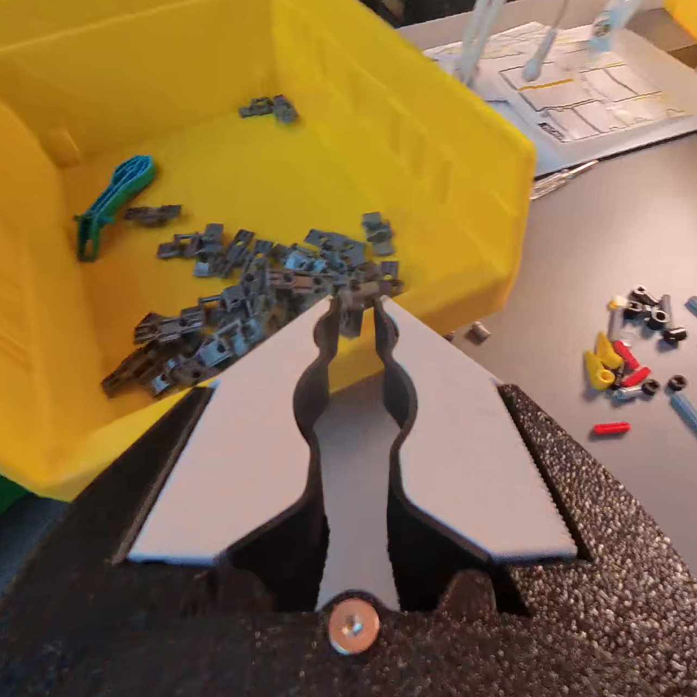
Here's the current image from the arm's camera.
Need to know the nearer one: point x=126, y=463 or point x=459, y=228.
point x=126, y=463
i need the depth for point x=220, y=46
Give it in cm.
around 32.7 cm
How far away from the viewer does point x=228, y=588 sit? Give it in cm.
around 6.1 cm
